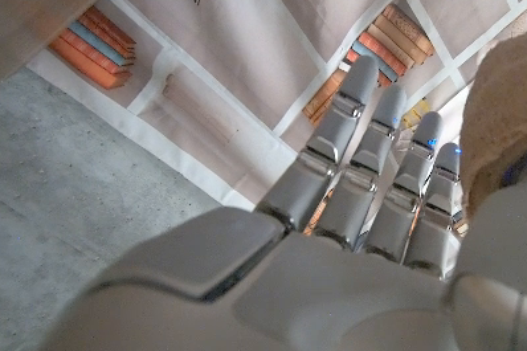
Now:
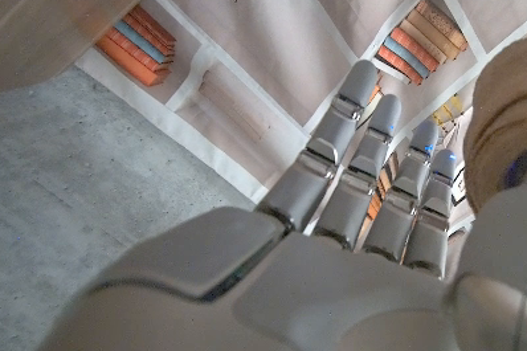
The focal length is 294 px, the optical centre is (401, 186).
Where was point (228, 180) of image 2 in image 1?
[196, 184]
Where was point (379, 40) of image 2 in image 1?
[347, 44]
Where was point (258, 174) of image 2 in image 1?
[228, 177]
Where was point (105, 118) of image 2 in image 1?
[61, 122]
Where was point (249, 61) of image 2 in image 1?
[214, 64]
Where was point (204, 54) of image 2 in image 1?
[166, 57]
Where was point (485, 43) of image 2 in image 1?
[451, 48]
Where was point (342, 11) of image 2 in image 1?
[308, 15]
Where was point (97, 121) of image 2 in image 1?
[52, 125]
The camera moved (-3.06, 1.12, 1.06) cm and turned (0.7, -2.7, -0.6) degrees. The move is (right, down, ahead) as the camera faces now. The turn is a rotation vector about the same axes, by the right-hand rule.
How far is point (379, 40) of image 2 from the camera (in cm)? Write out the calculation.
Same point in image 1: (347, 44)
Lens distortion: small, but non-square pixels can throw off triangulation
Estimated depth ≈ 52.5 cm
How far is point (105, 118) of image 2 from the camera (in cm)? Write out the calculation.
Same point in image 1: (61, 122)
Lens distortion: small, but non-square pixels can throw off triangulation
Estimated depth ≈ 52.9 cm
